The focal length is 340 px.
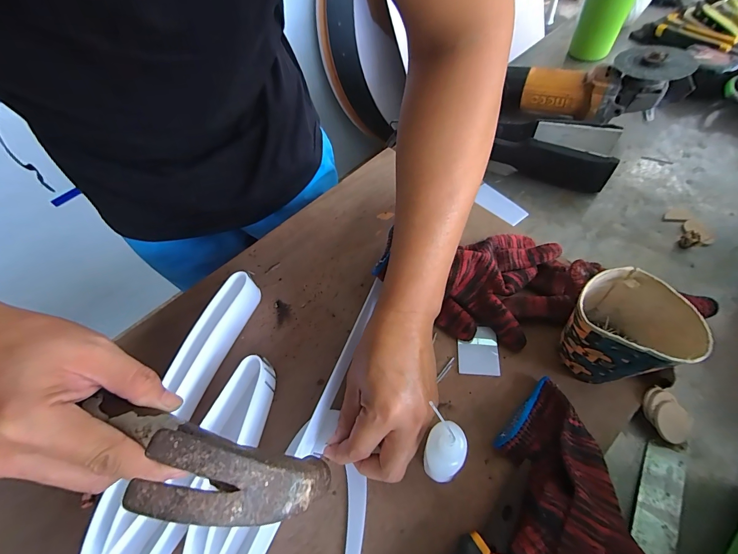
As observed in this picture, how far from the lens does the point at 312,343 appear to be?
36.7 cm

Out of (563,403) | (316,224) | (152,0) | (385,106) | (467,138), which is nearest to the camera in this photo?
(152,0)

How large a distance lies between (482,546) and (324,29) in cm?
136.7

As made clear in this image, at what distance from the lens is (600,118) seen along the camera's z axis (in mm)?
476

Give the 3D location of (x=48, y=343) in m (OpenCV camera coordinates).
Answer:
(-0.194, 0.040, 0.205)

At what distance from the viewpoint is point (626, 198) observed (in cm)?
44.1

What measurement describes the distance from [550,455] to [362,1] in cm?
131.3

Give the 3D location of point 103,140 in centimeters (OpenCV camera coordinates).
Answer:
(-24.5, -12.6, 31.3)

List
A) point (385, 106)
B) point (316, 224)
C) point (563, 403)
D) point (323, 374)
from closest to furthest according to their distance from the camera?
point (563, 403) → point (323, 374) → point (316, 224) → point (385, 106)

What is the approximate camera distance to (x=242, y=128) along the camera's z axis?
413 mm

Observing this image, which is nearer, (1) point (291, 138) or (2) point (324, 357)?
(2) point (324, 357)

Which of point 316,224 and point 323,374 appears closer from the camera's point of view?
point 323,374

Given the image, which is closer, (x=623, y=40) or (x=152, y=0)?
(x=152, y=0)

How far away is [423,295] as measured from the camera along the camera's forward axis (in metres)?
0.293

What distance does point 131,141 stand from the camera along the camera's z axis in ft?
1.050

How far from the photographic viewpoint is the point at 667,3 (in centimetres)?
60.9

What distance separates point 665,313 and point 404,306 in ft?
0.667

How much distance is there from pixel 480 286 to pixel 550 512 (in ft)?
0.634

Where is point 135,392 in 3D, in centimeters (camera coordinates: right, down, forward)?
(-15.5, 7.7, 22.5)

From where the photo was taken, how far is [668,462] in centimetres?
28.7

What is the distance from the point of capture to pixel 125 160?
368 millimetres

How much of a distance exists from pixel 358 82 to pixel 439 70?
1019mm

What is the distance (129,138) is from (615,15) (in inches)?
28.35
